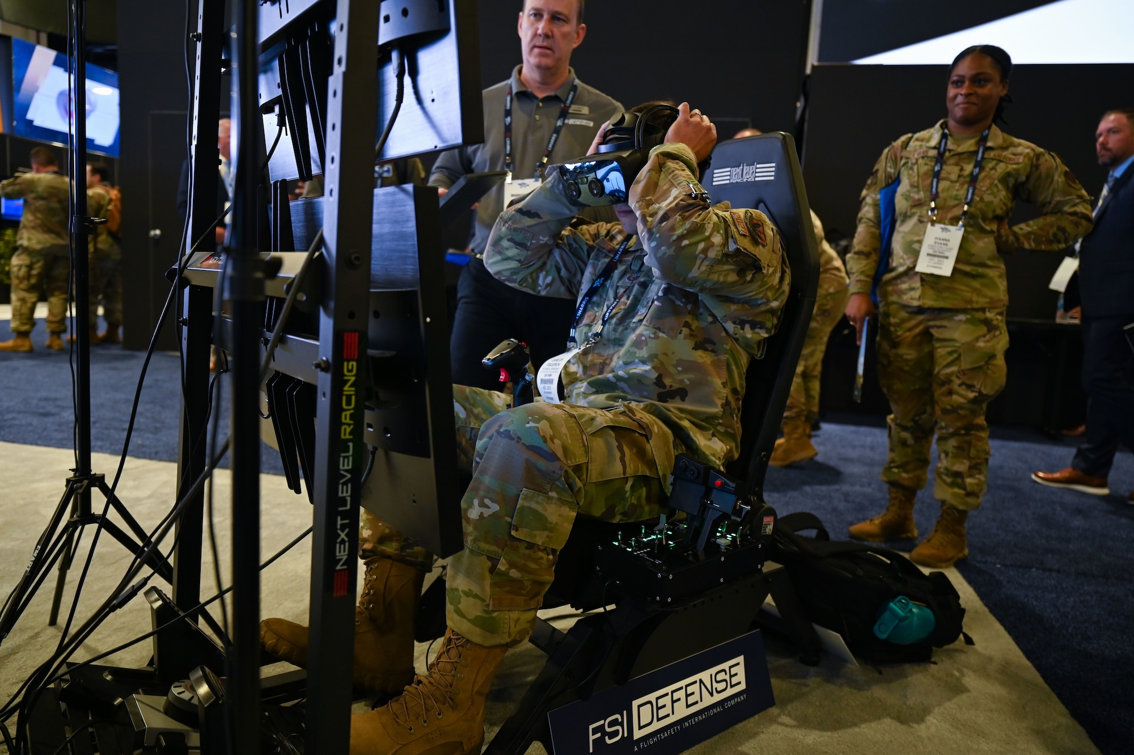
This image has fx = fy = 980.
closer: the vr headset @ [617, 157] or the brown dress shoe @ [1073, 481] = the vr headset
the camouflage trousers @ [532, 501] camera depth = 5.4 ft
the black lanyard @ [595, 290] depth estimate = 7.0 ft
